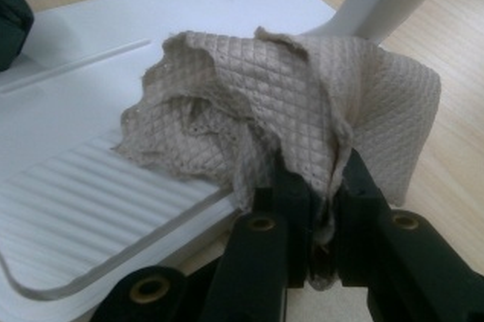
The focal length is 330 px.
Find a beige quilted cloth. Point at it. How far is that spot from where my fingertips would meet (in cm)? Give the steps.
Where the fingertips would meet: at (309, 167), depth: about 11.2 cm
Beige quilted cloth: at (309, 96), depth: about 7.9 cm
Forward = object depth - fingertip depth = 7.9 - 11.2 = -3.3 cm
Right of the fingertips: about -0.3 cm
Down from the fingertips: about -1.9 cm
Total distance = sqrt(forward^2 + right^2 + down^2) = sqrt((-3.3)^2 + (-0.3)^2 + (-1.9)^2) = 3.8 cm
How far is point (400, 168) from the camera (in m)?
0.096
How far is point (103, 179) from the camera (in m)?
0.098
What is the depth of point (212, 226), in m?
0.102
